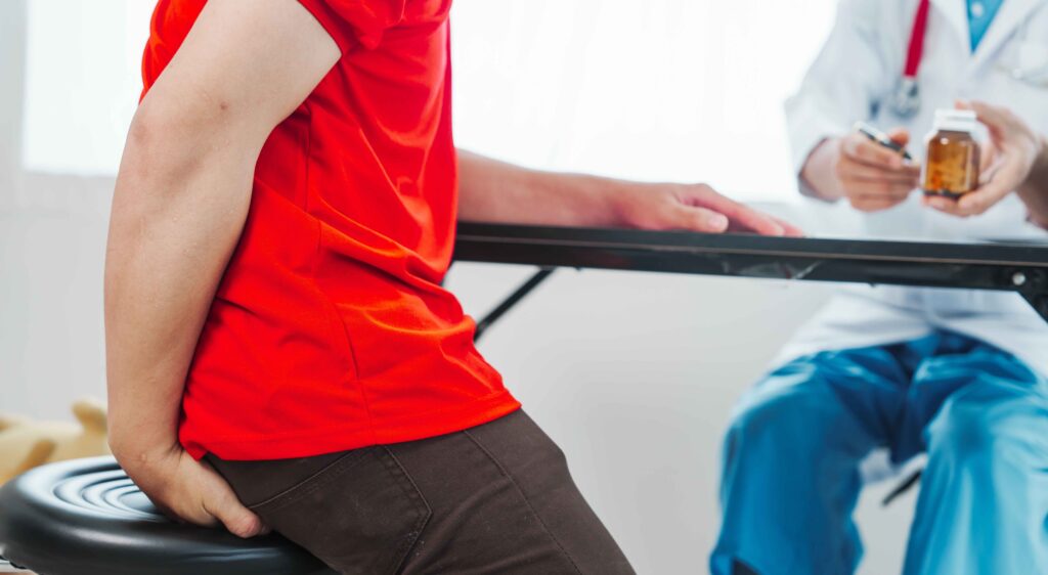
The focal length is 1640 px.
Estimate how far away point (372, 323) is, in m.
1.310
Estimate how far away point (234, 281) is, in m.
1.327
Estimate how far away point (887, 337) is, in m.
2.079
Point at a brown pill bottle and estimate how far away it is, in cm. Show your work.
Location: (952, 156)
Edge pixels: (947, 194), (958, 109)
Size in pixels = √((958 − 947)² + (194 − 109)²) = 86 px
True size ≈ 9.3 cm
Distance from the camera = focal length × true size / size in pixels = 1640 × 9.3 / 86 = 177.3 cm
